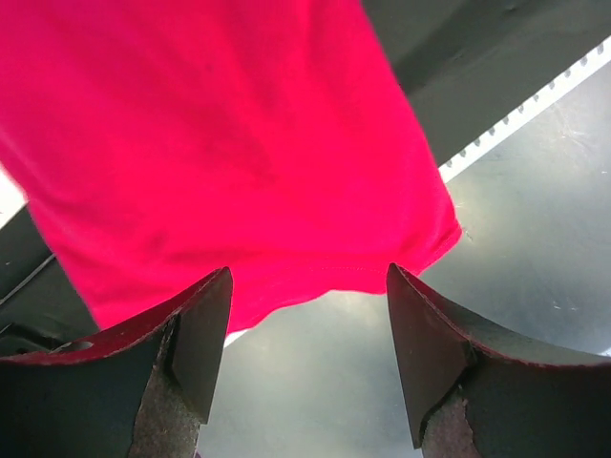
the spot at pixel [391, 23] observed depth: 7.5 inches
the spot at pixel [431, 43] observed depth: 7.8 inches
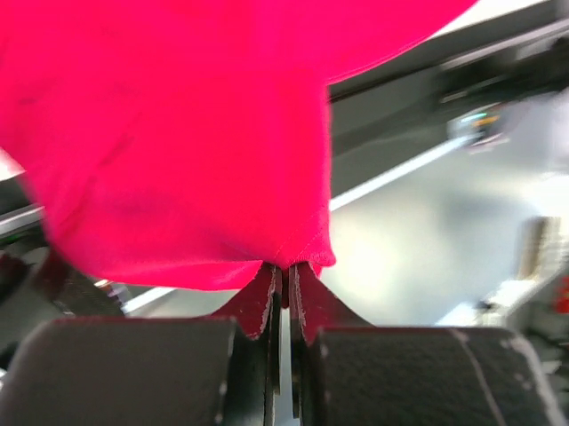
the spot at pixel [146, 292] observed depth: 13.7 inches
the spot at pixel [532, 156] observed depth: 25.6 inches
